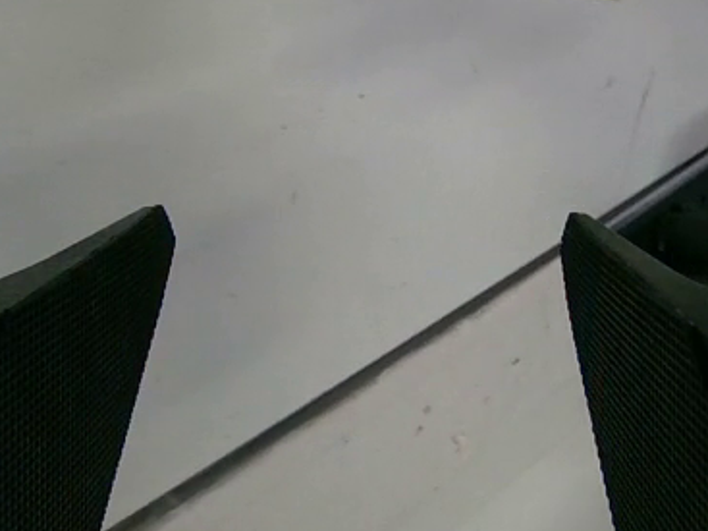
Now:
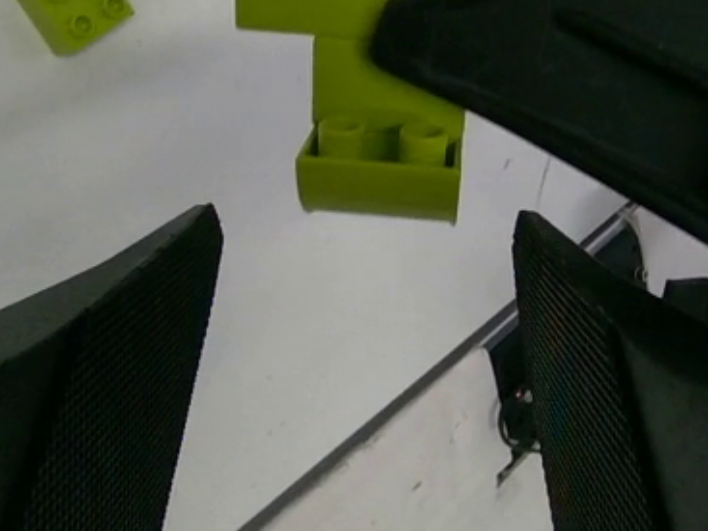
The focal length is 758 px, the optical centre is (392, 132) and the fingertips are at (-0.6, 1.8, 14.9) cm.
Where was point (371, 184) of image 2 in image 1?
out of view
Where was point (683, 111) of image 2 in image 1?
out of view
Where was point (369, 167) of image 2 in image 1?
out of view
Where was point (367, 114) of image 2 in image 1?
out of view
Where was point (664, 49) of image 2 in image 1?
out of view
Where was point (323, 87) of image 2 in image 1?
out of view
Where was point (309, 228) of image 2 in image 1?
[434, 114]
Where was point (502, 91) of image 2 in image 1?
out of view
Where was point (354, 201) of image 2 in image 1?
out of view
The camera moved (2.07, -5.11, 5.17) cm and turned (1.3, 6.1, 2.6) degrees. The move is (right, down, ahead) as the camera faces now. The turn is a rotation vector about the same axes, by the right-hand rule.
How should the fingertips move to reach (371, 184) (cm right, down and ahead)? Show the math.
Same point in image 1: out of view, so can't triangulate
Depth: about 14.9 cm
Right of the camera = (x - centre x) * depth / focal length = (371 - 392) * 14.9 / 758 = -0.4 cm
Down from the camera = (y - centre y) * depth / focal length = (184 - 132) * 14.9 / 758 = 1.0 cm
Offset = (right, down, depth) - fingertips = (-0.4, 1.0, 14.9) - (-0.6, 1.8, 14.9) = (0.2, -0.8, 0.0) cm
Would closing now pinch that exact spot? maybe
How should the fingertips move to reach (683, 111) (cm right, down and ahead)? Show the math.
Same point in image 1: out of view, so can't triangulate
Depth: about 13.4 cm
Right of the camera = (x - centre x) * depth / focal length = (683 - 392) * 13.4 / 758 = 5.1 cm
Down from the camera = (y - centre y) * depth / focal length = (111 - 132) * 13.4 / 758 = -0.4 cm
Offset = (right, down, depth) - fingertips = (5.1, -0.4, 13.4) - (-0.6, 1.8, 14.9) = (5.7, -2.2, -1.5) cm
Would closing now pinch that exact spot? no
